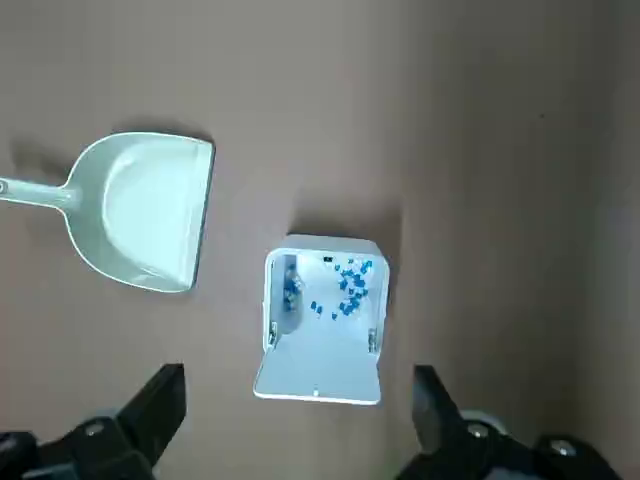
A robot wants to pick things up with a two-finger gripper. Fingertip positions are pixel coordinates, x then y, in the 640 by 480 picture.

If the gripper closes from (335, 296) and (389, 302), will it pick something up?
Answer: Yes

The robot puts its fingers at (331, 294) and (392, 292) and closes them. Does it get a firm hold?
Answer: Yes

